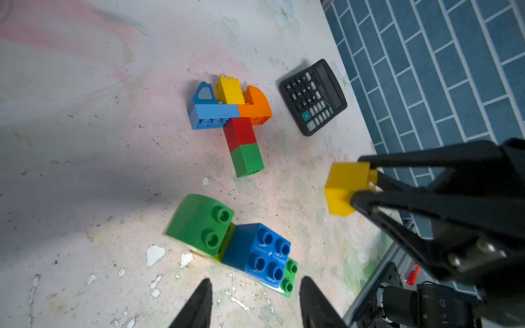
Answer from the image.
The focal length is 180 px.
<question>Pushing the yellow brick at column 228, row 91 in a straight line until it touches the calculator: which way does the yellow brick at column 228, row 91 travel in the camera's view, right or left?</question>
<answer>right</answer>
<question>Using a heat-style depth colormap where near is light and far is dark, would the calculator or the lime brick at column 247, row 157 be the darker patch? Answer the lime brick at column 247, row 157 or the calculator.</question>
<answer>the calculator</answer>
<question>If a background remover erased everything farther away than the nearer of the calculator and the lime brick at column 247, row 157, would the calculator be erased?</question>
<answer>yes</answer>
<question>If the gripper swept sideways toward the yellow brick at column 228, row 91, which of its sides, left or right, would the gripper reach last, as seen from the camera?</question>
<answer>left</answer>
<question>If horizontal pixel positions are counted from the image's left edge, is the calculator's value smaller or larger than the gripper's?</question>
<answer>larger</answer>
